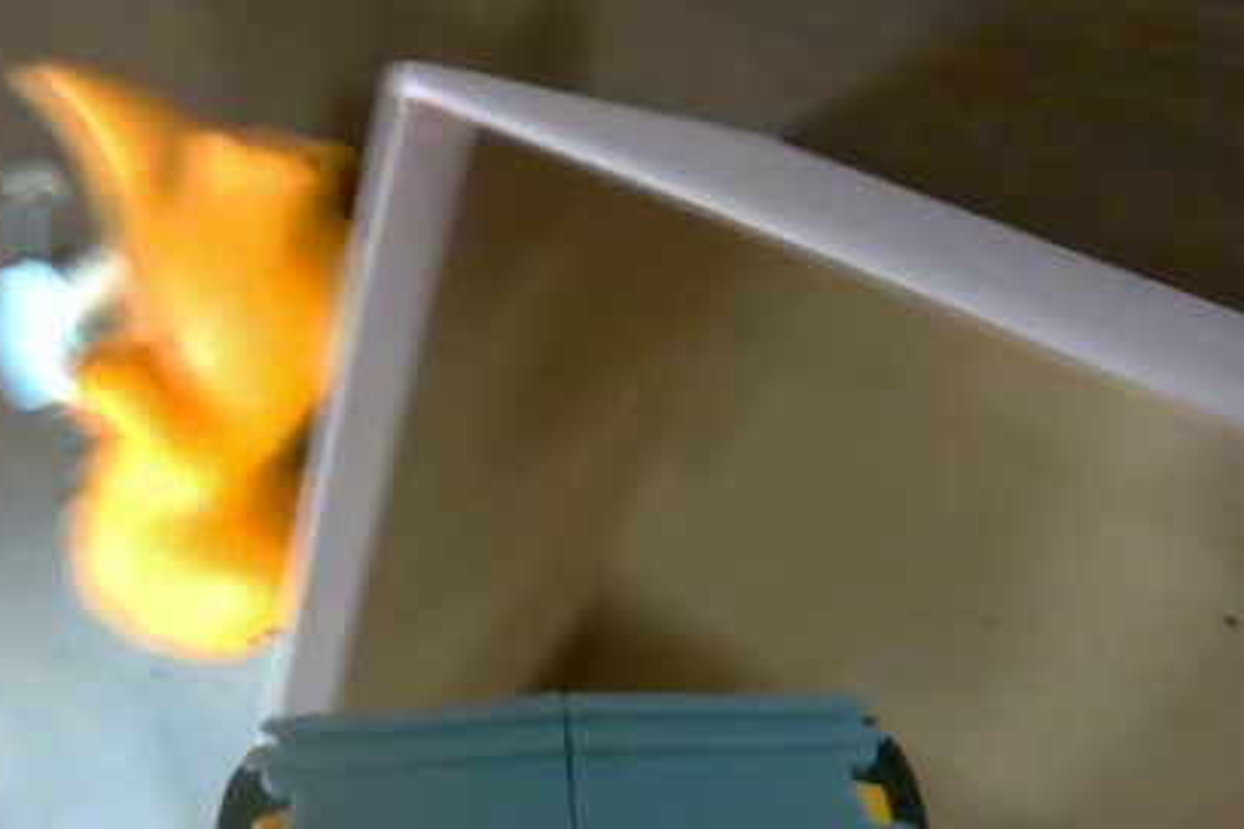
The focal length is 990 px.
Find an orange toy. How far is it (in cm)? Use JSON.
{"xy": [218, 202], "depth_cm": 21.4}
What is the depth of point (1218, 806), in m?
0.172
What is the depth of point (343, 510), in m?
0.152
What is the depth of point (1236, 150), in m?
0.151
